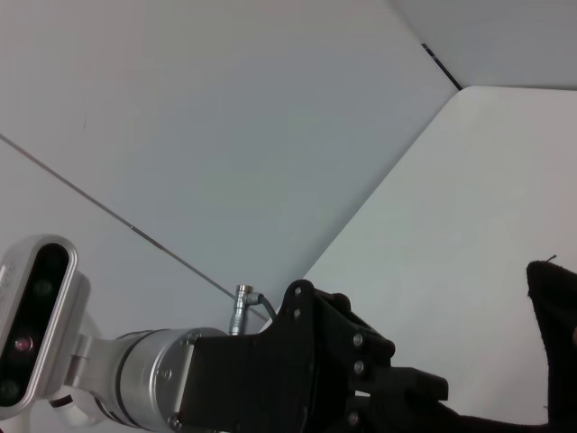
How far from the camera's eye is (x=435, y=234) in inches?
22.35

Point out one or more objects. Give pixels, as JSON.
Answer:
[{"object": "bag", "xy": [552, 343]}]

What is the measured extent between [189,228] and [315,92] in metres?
0.223

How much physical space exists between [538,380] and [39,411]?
562mm

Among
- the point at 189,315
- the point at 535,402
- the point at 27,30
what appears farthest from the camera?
the point at 189,315

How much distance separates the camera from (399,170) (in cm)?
70.1

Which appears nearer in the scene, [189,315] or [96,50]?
[96,50]

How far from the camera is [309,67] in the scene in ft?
2.125

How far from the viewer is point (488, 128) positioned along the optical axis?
616 millimetres

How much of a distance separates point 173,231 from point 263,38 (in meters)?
0.246

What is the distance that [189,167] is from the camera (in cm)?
63.4

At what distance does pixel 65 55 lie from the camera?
1.819 feet

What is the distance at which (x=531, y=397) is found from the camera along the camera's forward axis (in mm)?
386

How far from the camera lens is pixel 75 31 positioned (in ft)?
1.809

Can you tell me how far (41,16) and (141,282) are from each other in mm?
305

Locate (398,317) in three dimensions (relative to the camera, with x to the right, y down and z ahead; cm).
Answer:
(10.3, 9.9, 54.1)

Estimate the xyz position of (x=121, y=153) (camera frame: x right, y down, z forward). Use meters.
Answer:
(-0.190, -0.070, 0.602)

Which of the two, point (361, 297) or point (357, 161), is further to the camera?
point (357, 161)
